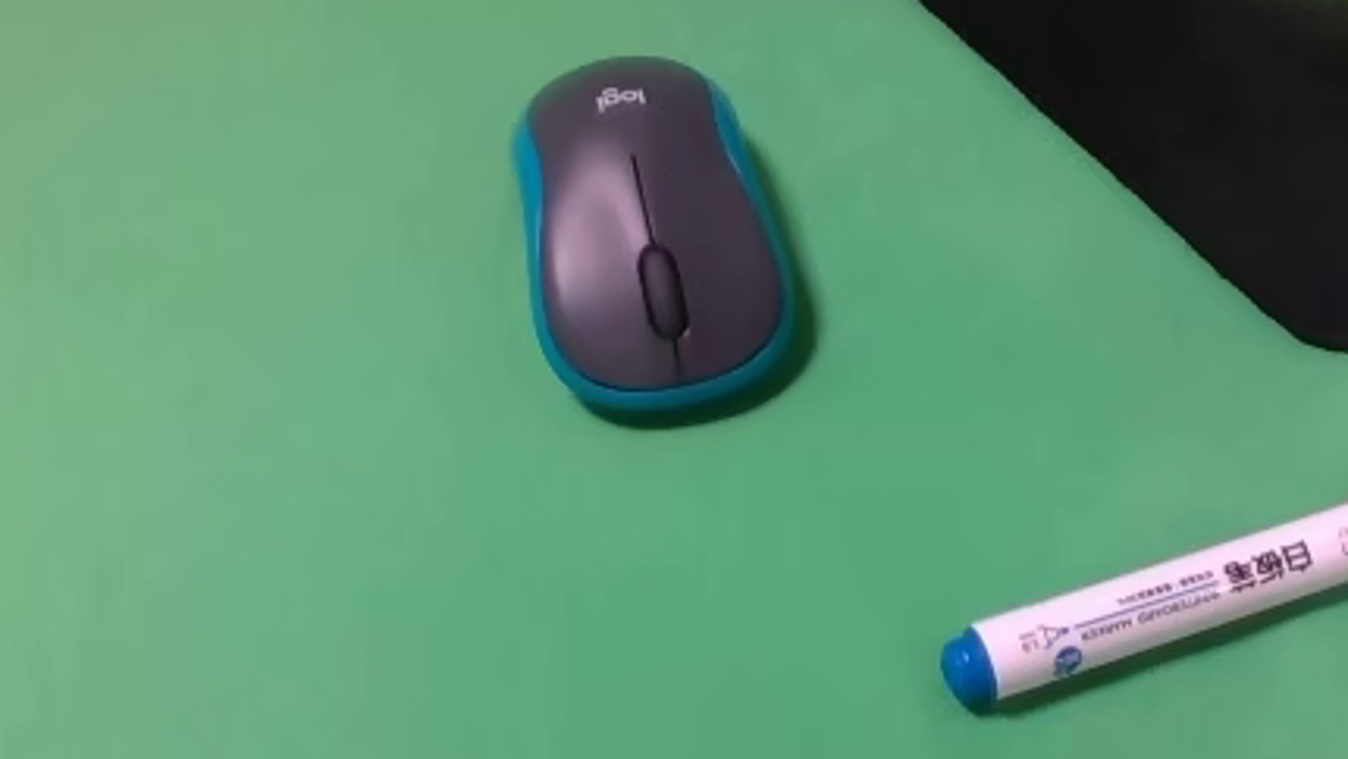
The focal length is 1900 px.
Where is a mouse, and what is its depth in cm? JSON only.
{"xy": [663, 236], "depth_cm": 43.3}
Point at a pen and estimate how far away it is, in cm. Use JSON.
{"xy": [1271, 566], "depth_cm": 39.6}
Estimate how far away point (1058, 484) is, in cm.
42.7
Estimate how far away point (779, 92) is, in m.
0.495
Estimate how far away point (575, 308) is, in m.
0.433
